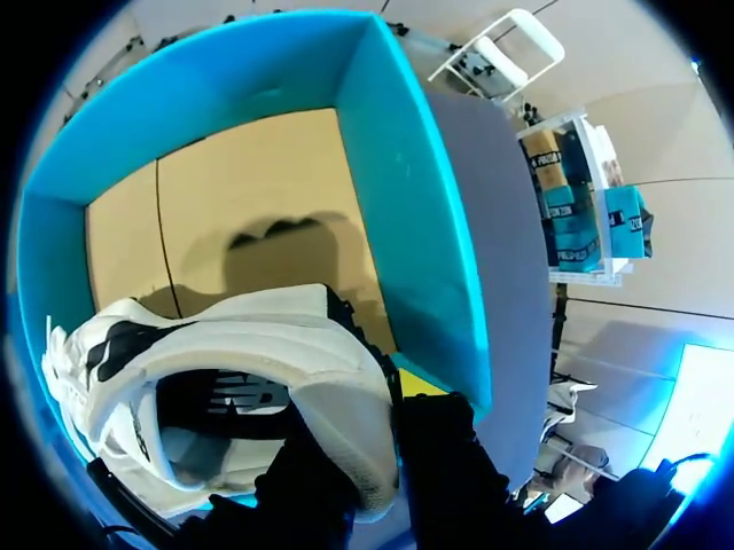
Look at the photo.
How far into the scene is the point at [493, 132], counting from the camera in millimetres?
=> It's 308 mm away.
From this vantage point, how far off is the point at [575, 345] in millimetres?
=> Around 1370 mm.
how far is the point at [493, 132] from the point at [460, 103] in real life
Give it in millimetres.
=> Somewhere around 73 mm.
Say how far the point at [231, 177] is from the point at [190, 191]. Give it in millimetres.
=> Approximately 47 mm.
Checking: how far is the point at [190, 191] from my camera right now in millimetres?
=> Somewhere near 171 mm.
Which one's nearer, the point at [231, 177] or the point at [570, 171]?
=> The point at [231, 177] is nearer the lens.
